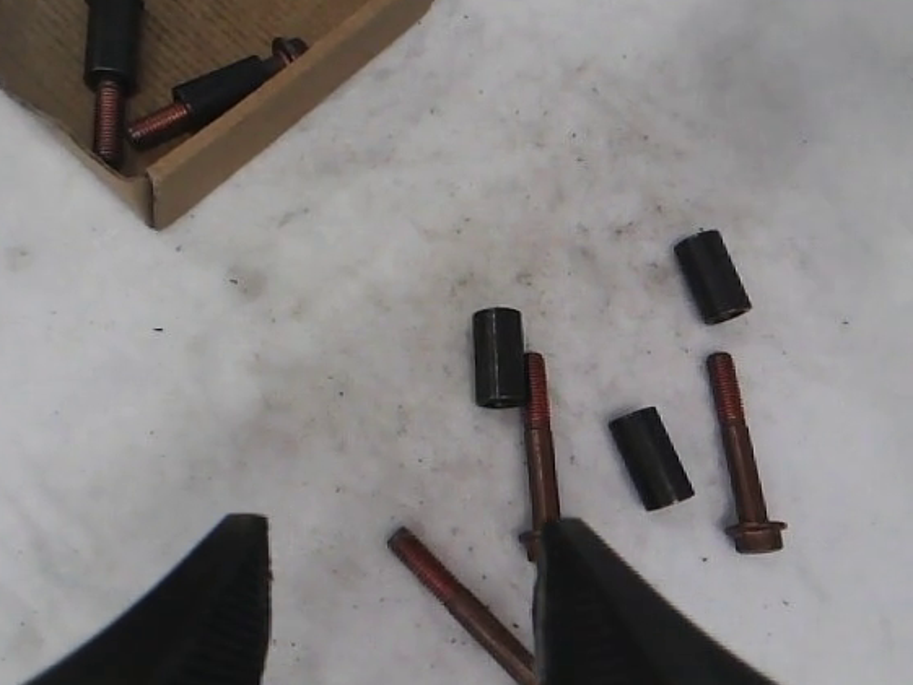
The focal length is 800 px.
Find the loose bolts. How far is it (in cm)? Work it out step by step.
Location: (742, 453)
Edges: (707, 376), (764, 552)
Size in pixels = √((764 - 707)² + (552 - 376)²) = 185 px
True size ≈ 6.7 cm
Depth = focal length × true size / size in pixels = 800 × 6.7 / 185 = 29.0 cm
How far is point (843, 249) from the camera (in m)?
0.337
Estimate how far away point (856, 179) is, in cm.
35.0
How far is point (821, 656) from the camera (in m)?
0.282
